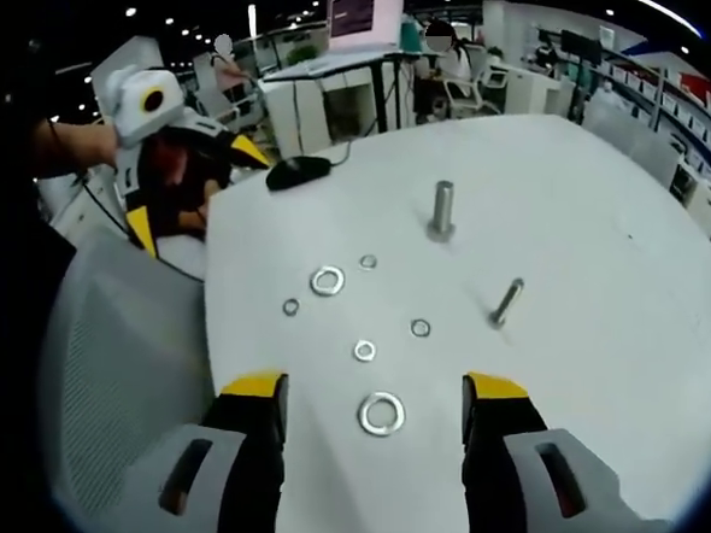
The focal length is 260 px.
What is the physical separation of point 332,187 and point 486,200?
0.225 m

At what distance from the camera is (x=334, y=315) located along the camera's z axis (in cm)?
23.1

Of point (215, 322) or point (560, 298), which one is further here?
point (215, 322)

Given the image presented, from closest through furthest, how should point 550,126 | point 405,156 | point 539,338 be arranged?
point 539,338, point 405,156, point 550,126

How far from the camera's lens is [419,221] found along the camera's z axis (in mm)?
297

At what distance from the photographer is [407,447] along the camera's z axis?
148 mm

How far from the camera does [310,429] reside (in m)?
0.166

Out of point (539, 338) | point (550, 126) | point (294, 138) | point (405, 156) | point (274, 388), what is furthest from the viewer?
point (294, 138)

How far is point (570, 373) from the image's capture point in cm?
15.0

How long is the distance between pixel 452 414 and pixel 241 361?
0.187 metres

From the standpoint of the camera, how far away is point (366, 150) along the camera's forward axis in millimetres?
445

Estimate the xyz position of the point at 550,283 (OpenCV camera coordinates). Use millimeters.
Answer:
(204, 19, 211)

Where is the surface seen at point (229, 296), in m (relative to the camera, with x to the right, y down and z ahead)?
(-0.142, 0.033, 0.263)

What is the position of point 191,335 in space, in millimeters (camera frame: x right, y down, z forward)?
(-189, 79, 241)

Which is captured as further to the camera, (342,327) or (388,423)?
(342,327)

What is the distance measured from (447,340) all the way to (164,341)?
0.910 ft

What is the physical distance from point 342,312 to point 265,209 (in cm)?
22.1

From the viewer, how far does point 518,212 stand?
0.938 feet

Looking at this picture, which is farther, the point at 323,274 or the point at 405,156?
the point at 405,156

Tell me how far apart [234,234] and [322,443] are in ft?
0.953

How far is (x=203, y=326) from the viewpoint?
10.35 inches

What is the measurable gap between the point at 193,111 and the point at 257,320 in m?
0.249

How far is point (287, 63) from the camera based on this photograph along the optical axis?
271.0cm
